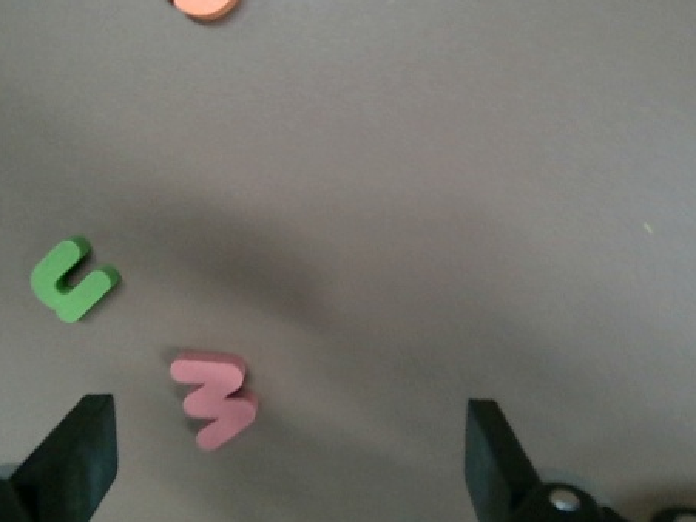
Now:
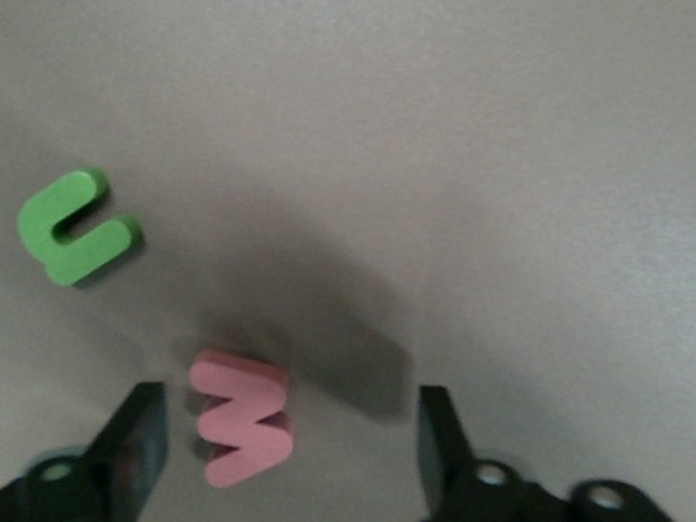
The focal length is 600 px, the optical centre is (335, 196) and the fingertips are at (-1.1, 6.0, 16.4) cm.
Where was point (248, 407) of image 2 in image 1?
[217, 389]
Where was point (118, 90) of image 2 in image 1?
[83, 178]
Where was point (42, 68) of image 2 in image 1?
[28, 173]
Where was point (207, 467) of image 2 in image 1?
[197, 436]
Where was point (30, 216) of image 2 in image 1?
[38, 277]
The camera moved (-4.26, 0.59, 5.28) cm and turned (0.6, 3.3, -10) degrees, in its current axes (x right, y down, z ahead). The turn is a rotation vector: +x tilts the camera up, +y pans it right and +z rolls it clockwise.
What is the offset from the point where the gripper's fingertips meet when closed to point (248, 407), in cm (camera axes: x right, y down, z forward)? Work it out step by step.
In image 1: (217, 389)
Lens distortion: small
With the camera's turn undone = (217, 389) rotated by (-0.6, -3.3, 10) degrees = (147, 372)
Shift in x = 147 - 248 = -101 px
Pixels from centre = 147 - 335 = -188 px
Depth = (focal length × move right - pixels from centre × move ahead) / shift = (600 × (-4.26) - (-188) × 5.28) / (-101) = (-2556 - (-992.64)) / (-101) = -1563.36 / (-101) = 15.5 cm
Right of the camera = (x - centre x) × depth / focal length = (248 - 335) × 15.5 / 600 = -2.2 cm
Down from the camera = (y - centre y) × depth / focal length = (407 - 196) × 15.5 / 600 = 5.5 cm
From the fingertips = (right, down, depth) - fingertips = (-2.2, 5.5, 15.5) - (-1.1, 6.0, 16.4) = (-1.1, -0.5, -0.9) cm
Between the fingers? yes
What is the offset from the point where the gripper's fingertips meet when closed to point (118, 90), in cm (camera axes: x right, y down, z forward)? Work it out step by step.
In image 1: (83, 178)
Lens distortion: small
With the camera's turn undone = (83, 178) rotated by (-0.6, -3.3, 10) degrees = (48, 136)
Shift in x = 48 - 118 = -70 px
Pixels from centre = 48 - 335 = -287 px
Depth = (focal length × move right - pixels from centre × move ahead) / shift = (600 × (-4.26) - (-287) × 5.28) / (-70) = (-2556 - (-1515.36)) / (-70) = -1040.64 / (-70) = 14.9 cm
Right of the camera = (x - centre x) × depth / focal length = (118 - 335) × 14.9 / 600 = -5.4 cm
Down from the camera = (y - centre y) × depth / focal length = (90 - 196) × 14.9 / 600 = -2.6 cm
From the fingertips = (right, down, depth) - fingertips = (-5.4, -2.6, 14.9) - (-1.1, 6.0, 16.4) = (-4.3, -8.6, -1.5) cm
Between the fingers? no
